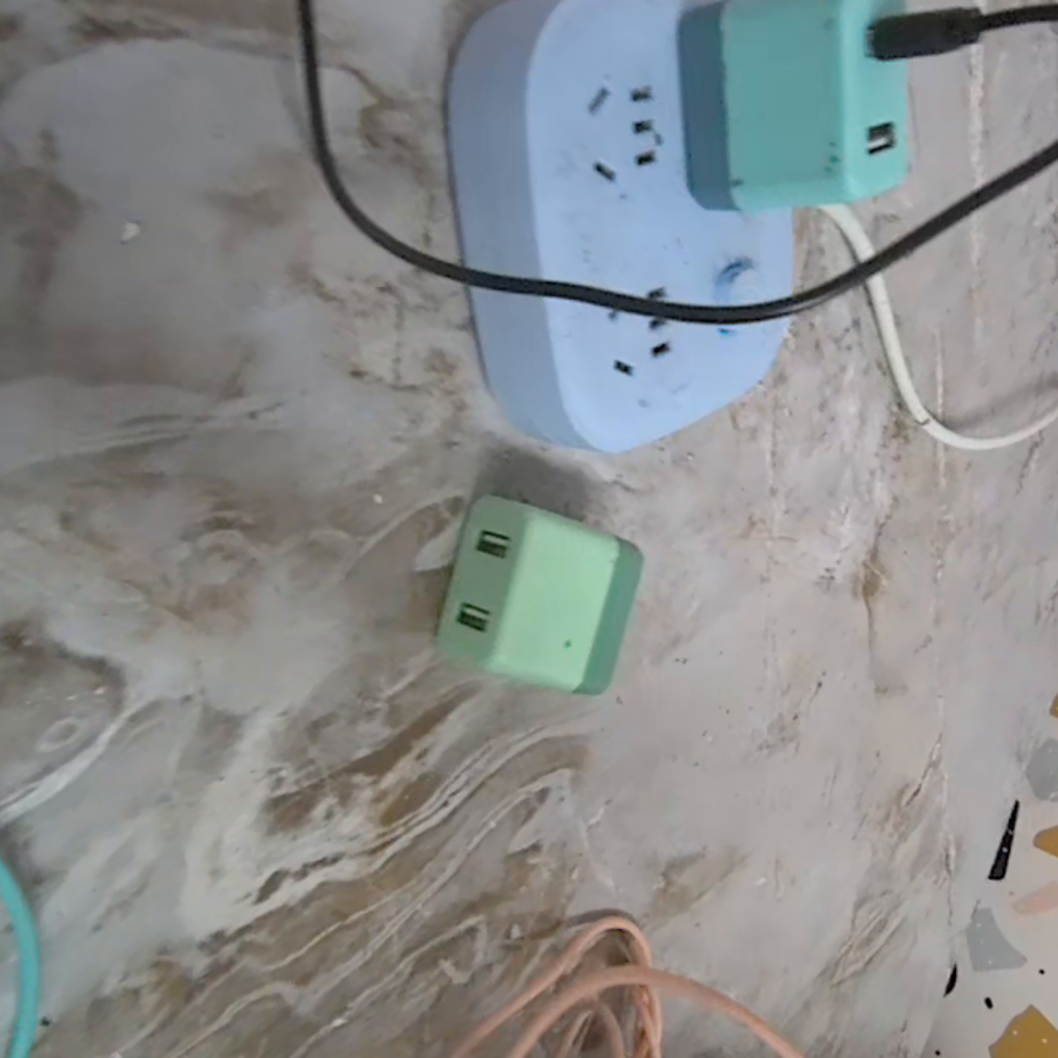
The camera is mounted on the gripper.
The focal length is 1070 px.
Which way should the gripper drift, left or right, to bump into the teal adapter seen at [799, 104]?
Right.
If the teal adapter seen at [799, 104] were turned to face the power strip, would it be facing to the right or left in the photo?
Left.
